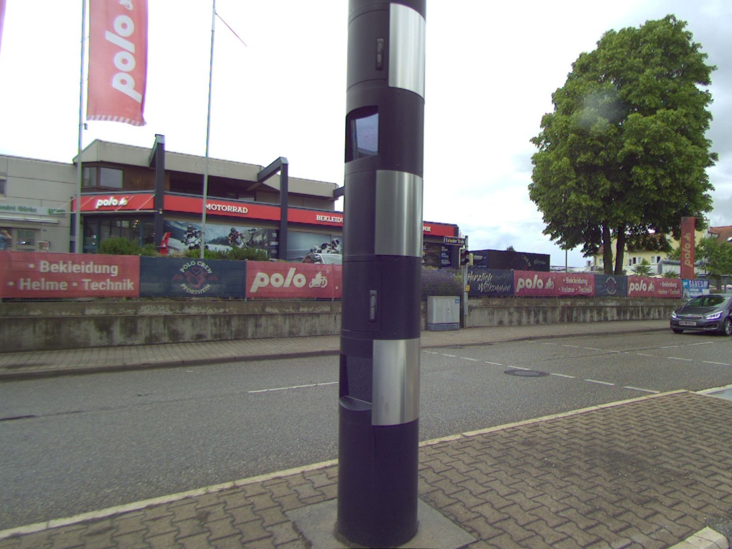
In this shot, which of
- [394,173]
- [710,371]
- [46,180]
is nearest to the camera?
[394,173]

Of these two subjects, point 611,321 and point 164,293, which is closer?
point 164,293

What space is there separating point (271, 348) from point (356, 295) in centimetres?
819

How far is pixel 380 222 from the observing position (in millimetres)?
2304

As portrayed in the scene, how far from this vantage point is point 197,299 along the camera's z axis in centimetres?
1155

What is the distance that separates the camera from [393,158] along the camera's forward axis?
2.31m

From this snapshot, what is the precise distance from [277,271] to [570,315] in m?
12.6

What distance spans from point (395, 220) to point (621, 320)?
1927 centimetres

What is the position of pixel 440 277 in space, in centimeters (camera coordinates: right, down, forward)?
(258, 12, 1550)

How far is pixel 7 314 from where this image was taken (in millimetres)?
9630

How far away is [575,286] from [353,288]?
18770 mm

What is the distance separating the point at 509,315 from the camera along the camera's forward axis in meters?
16.7

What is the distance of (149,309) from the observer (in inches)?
434

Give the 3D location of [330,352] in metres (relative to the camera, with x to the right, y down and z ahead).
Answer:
(-0.81, 1.72, 10.42)

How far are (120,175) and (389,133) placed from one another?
3297 centimetres

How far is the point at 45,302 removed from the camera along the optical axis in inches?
395

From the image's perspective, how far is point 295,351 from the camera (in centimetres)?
1028

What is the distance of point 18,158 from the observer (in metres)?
29.3

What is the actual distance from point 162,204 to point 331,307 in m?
17.2

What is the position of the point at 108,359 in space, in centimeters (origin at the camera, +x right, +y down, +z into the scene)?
(-478, 153, 865)

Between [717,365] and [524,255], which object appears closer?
[717,365]

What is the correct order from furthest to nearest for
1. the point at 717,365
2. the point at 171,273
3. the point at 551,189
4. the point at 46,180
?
the point at 46,180 > the point at 551,189 > the point at 171,273 > the point at 717,365

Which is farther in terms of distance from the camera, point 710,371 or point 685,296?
point 685,296
